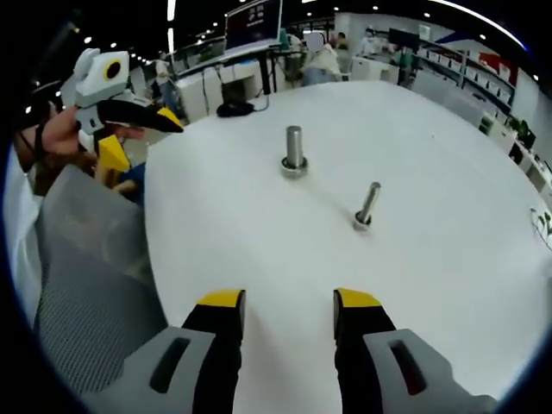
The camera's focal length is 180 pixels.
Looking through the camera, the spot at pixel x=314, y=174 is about 24 centimeters away.
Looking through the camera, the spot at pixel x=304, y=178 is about 24 centimeters away.
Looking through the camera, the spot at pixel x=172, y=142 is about 39 centimeters away.
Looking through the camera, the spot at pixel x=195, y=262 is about 18 centimeters away.
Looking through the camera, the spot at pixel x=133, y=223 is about 23 centimeters away.
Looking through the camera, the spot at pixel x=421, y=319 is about 11 centimeters away.
